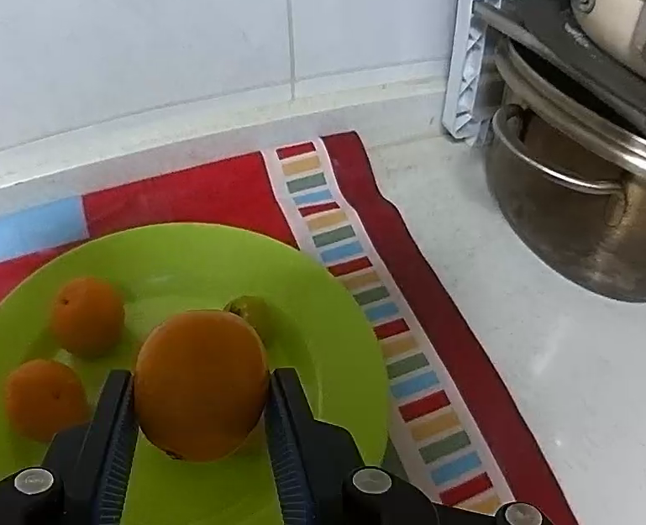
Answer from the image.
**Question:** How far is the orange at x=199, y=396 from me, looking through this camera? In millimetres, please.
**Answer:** Around 101 millimetres

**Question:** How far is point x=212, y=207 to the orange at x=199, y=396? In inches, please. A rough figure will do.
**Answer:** Around 10 inches

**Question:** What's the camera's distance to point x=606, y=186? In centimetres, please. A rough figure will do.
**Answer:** Around 24 centimetres

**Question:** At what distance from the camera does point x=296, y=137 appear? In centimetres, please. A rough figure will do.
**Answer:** Around 36 centimetres

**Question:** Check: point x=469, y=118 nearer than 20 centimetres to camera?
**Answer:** No

